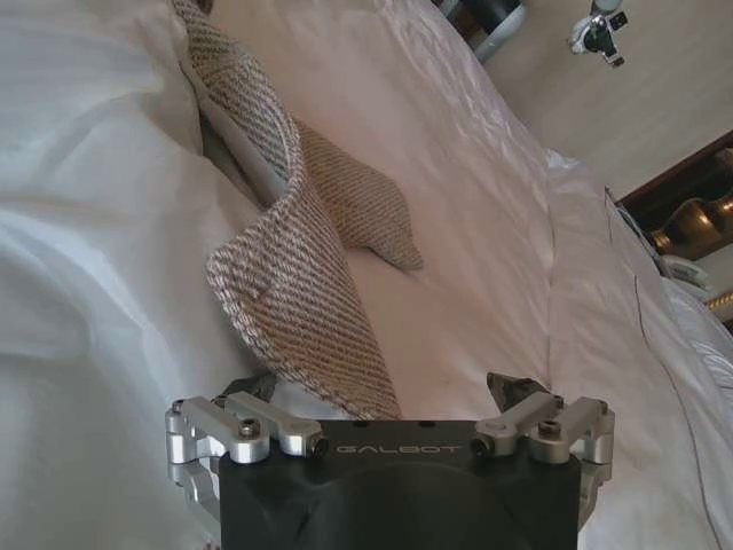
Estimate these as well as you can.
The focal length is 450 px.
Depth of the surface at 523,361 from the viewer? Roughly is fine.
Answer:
47 cm
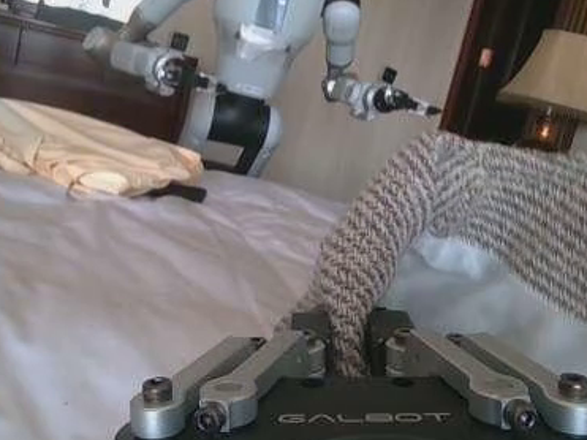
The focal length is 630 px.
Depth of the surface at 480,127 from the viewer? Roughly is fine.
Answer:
372 cm
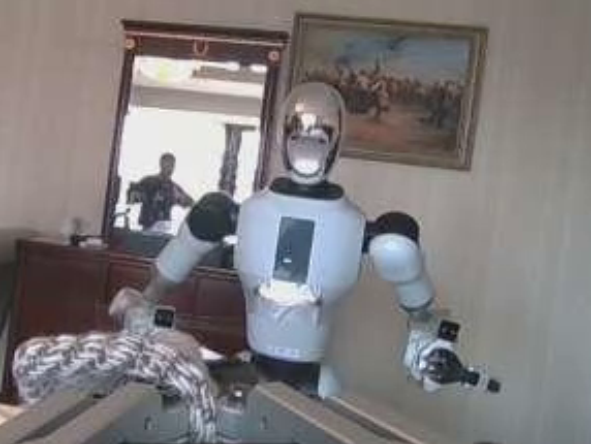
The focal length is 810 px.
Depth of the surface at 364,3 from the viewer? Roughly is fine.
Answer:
362 cm
